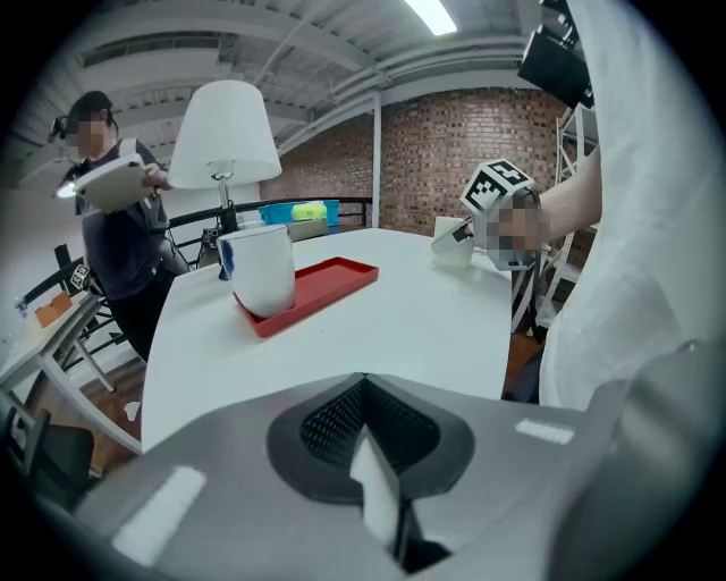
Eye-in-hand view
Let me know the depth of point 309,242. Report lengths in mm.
552 mm.
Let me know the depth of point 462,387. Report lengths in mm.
111 mm.
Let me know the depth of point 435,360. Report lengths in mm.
137 mm.
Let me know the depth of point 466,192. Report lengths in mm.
224 mm.
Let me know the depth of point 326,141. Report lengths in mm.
2787 mm.
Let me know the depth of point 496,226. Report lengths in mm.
212 mm.
